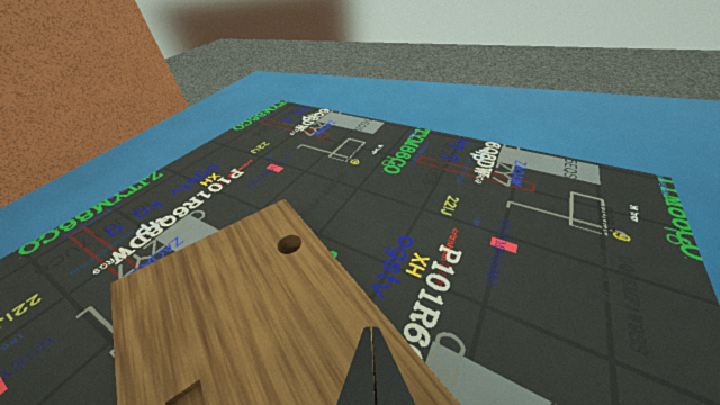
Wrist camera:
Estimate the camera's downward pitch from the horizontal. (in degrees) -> 43
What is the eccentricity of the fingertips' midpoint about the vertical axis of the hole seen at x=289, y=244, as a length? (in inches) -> 3
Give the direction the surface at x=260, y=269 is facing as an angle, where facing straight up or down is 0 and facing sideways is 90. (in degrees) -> 0
